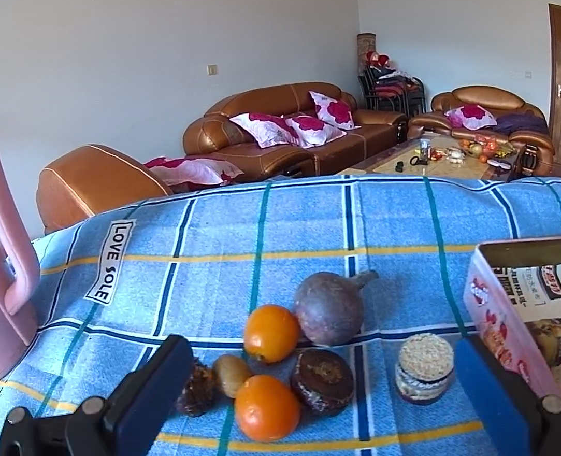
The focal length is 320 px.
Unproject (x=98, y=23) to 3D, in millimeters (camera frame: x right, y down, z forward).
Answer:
(-1302, -1402, 1575)

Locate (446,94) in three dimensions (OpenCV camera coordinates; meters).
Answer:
(1.872, -1.607, 3.098)

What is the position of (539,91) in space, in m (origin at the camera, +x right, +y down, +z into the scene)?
(2.984, -1.714, 2.568)

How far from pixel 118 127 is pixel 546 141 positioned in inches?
141.28

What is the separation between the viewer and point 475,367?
8.2 cm

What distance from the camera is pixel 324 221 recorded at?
274mm

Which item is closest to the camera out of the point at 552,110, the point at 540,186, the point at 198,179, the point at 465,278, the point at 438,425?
the point at 438,425

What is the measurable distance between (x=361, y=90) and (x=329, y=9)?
118.8 centimetres

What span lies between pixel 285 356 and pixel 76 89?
2.23 m

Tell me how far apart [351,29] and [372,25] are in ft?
1.11

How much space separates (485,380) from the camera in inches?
2.92

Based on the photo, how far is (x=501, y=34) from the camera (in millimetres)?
2585

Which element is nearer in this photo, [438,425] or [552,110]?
[438,425]

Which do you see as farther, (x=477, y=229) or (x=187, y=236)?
(x=187, y=236)

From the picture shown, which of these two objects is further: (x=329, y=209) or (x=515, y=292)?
(x=329, y=209)

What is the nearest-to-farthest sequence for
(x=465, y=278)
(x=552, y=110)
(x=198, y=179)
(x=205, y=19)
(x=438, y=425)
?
(x=438, y=425), (x=465, y=278), (x=198, y=179), (x=205, y=19), (x=552, y=110)

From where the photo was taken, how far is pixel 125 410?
0.07m

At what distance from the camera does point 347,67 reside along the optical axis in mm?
3650

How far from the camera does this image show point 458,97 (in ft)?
9.83

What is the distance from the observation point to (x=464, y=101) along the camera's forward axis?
9.665 ft

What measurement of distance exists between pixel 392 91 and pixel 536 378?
148.59 inches

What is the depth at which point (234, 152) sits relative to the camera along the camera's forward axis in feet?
6.78

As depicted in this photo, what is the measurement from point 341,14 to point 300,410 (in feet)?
14.23
